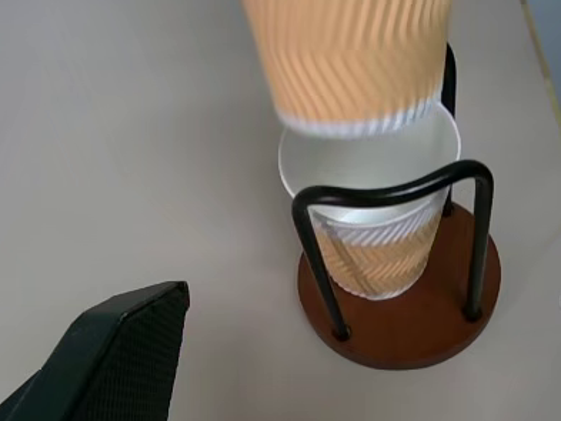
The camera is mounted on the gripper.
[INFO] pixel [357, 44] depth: 0.146 m
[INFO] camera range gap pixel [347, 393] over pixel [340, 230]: 0.052 m
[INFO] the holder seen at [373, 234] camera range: 0.207 m
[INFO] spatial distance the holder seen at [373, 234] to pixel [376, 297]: 0.074 m
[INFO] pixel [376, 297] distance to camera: 0.271 m
